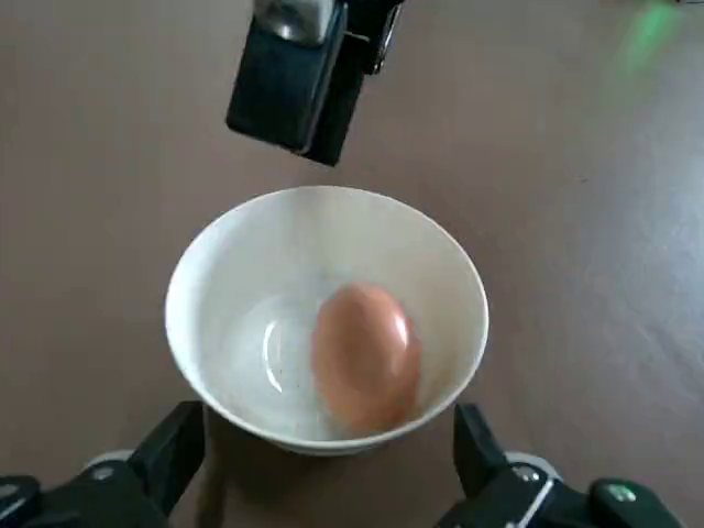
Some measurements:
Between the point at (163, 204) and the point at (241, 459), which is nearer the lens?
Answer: The point at (241, 459).
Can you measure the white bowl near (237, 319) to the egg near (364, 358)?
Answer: Roughly 5.5 centimetres.
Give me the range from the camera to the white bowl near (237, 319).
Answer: Roughly 17.5 centimetres.
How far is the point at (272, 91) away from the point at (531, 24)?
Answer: Roughly 47.2 centimetres.
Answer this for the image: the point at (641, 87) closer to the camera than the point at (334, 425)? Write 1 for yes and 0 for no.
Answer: 0
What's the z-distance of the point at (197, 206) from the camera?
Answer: Roughly 24.7 centimetres.
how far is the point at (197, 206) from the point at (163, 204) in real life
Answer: Roughly 2.0 centimetres.
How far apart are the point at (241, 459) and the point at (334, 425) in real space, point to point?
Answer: Roughly 3.8 centimetres.
